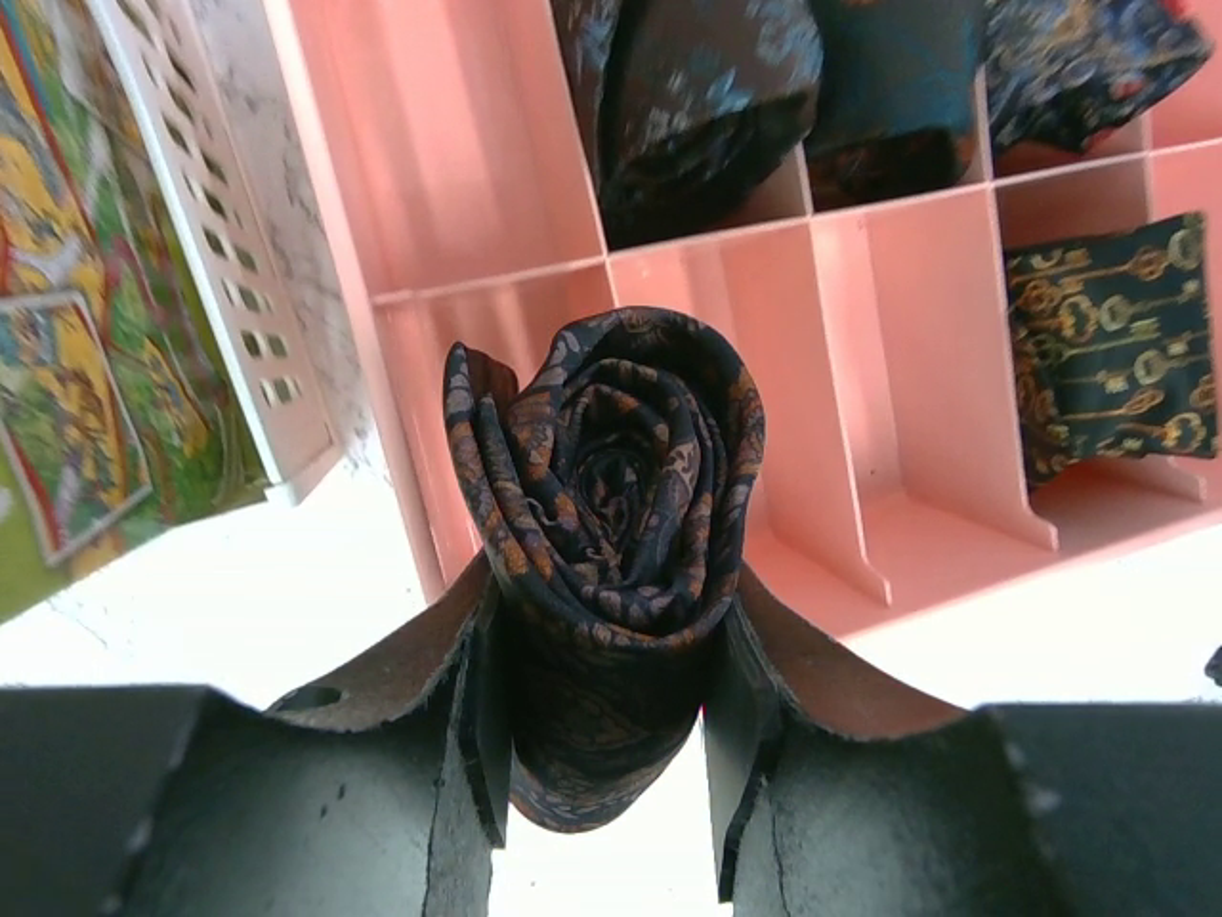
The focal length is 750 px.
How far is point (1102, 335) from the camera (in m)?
0.210
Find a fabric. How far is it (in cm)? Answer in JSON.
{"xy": [694, 90], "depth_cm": 15.7}
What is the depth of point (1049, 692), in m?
0.333
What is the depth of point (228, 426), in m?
0.189
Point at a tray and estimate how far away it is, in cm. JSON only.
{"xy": [863, 314], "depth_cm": 27.8}
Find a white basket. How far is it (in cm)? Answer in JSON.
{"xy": [149, 71], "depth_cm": 15.5}
